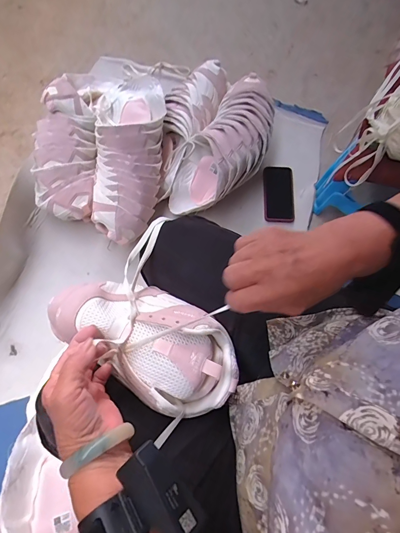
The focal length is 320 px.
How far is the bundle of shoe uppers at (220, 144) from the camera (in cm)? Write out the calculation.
Edges: (265, 83), (170, 212)
Real span ~ 41.0 cm
Span in pixels = sqrt((265 - 170)**2 + (212 - 83)**2) = 160 px
Depth = focal length * real span / span in pixels = 320 * 41.0 / 160 = 82.0 cm
